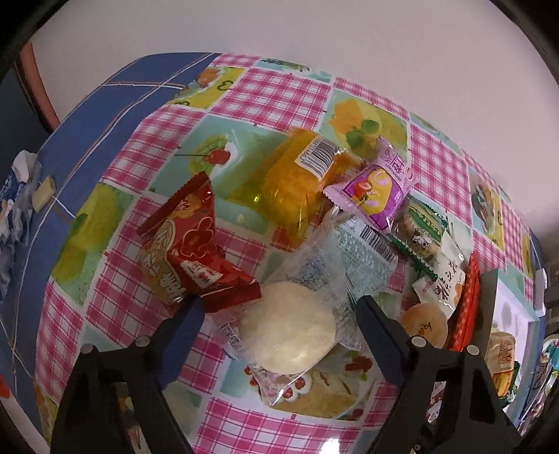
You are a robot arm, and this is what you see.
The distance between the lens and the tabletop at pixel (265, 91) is 8.8 inches.
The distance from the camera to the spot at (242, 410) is 4.4 inches.
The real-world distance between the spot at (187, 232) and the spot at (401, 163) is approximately 7.1 inches.
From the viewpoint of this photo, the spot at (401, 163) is 6.4 inches away.
